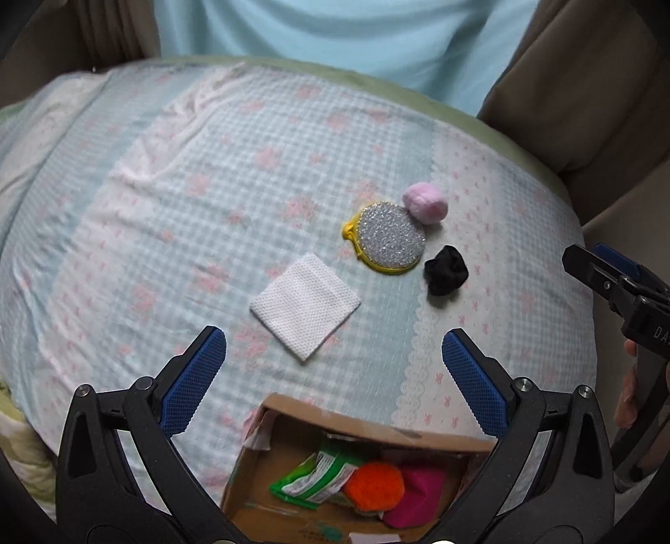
An instruction says 'move ___ from the white cloth square to reach the pale pink soft ball' in the camera's view. Which word would make it wrong, left or right? -> left
If a sheet were pulled sideways across the picture so it covered the pale pink soft ball before the white cloth square, which side would it come from, left or right? -> right
If the items were numbered upward starting from the bottom of the picture, which of the pale pink soft ball or the white cloth square gets the smaller number? -> the white cloth square
Sorting the pale pink soft ball and the white cloth square by pixel row counted from the top, largest first, which ends up first in the list: the white cloth square or the pale pink soft ball? -> the white cloth square
